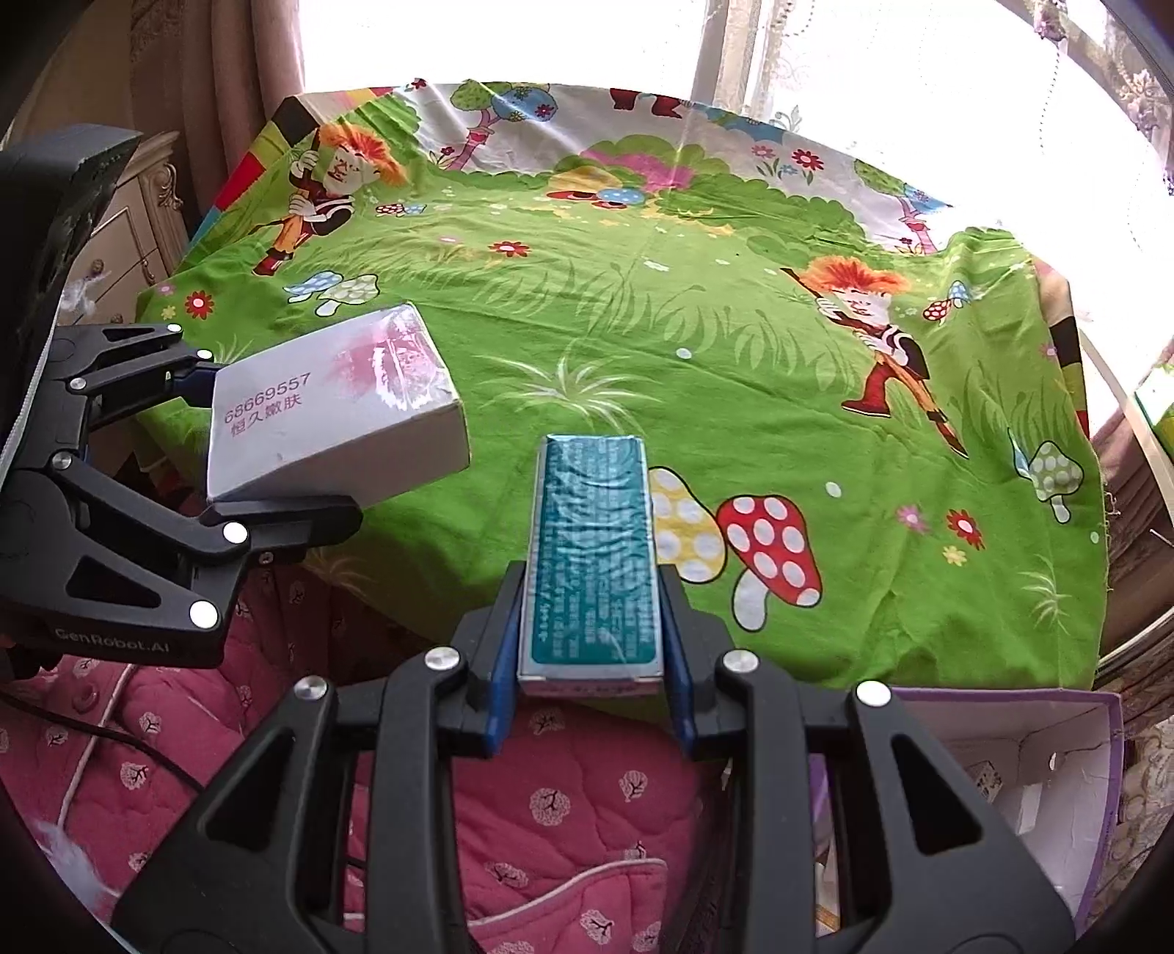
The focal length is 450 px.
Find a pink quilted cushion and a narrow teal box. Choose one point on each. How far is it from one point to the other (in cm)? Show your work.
Pink quilted cushion: at (558, 806), depth ~ 15.6 cm
Narrow teal box: at (593, 551), depth ~ 10.3 cm
Difference across the image ~ 13.4 cm
Depth difference = 15.6 - 10.3 = 5.3 cm
Total distance = sqrt(difference across the image**2 + depth difference**2) = sqrt(13.4**2 + 5.3**2) = 14.4 cm
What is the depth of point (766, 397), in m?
0.260
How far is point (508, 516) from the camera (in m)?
0.192
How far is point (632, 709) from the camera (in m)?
0.184
